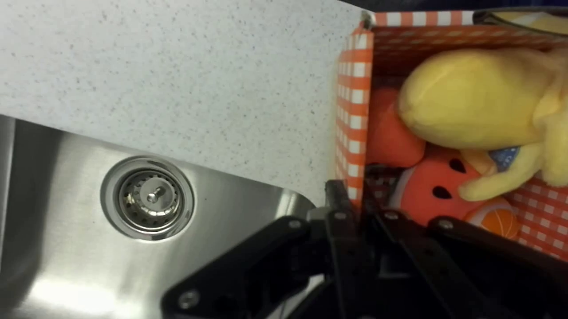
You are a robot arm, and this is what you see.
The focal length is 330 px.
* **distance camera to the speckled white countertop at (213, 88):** 24.8 cm
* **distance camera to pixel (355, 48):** 12.9 cm
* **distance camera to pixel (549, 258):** 10.2 cm
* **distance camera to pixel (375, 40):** 14.2 cm
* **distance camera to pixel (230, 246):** 43.9 cm
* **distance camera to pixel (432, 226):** 12.0 cm
